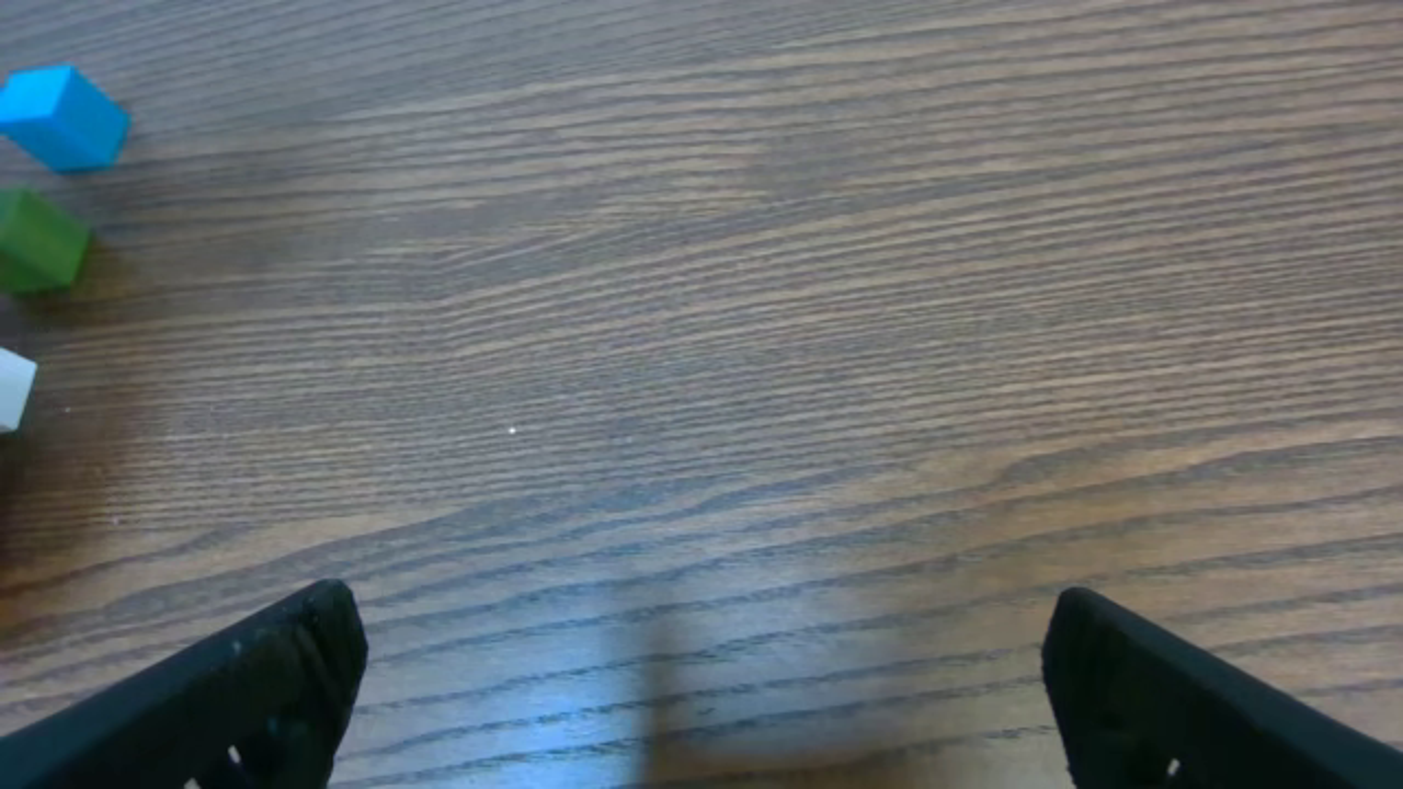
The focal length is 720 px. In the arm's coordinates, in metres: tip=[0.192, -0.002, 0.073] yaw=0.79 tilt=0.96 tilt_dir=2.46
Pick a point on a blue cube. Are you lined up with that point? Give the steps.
Blue cube: at (60, 119)
Where the gripper would land if it went straight down: (748, 681)
Error right in the picture ≈ -0.261 m
Error up in the picture ≈ 0.195 m
Picture right, in the arm's axes = (cos(yaw), sin(yaw)) = (cos(0.79), sin(0.79)) = (0.704, 0.710)
Picture up, in the arm's axes = (-sin(yaw), cos(yaw)) = (-0.710, 0.704)
Move = error right × picture right + error up × picture up = -0.261 × (0.704, 0.710) + 0.195 × (-0.710, 0.704) = (-0.322, -0.048) m
Goal = tip + move = (0.192, -0.002) + (-0.322, -0.048) = (-0.130, -0.050) m
Distance to move = √((-0.322)² + (-0.048)²) = 0.326 m
Lined up (within 0.02 m)? 0.326 ≥ 0.02, so no
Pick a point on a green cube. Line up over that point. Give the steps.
Green cube: at (47, 237)
Where the gripper would land if it went straight down: (748, 681)
Error right in the picture ≈ -0.248 m
Error up in the picture ≈ 0.143 m
Picture right, in the arm's axes = (cos(yaw), sin(yaw)) = (cos(0.79), sin(0.79)) = (0.704, 0.710)
Picture up, in the arm's axes = (-sin(yaw), cos(yaw)) = (-0.710, 0.704)
Move = error right × picture right + error up × picture up = -0.248 × (0.704, 0.710) + 0.143 × (-0.710, 0.704) = (-0.276, -0.075) m
Goal = tip + move = (0.192, -0.002) + (-0.276, -0.075) = (-0.084, -0.077) m
Distance to move = √((-0.276)² + (-0.075)²) = 0.286 m
Already lined up (within 0.02 m)? 0.286 ≥ 0.02, so no
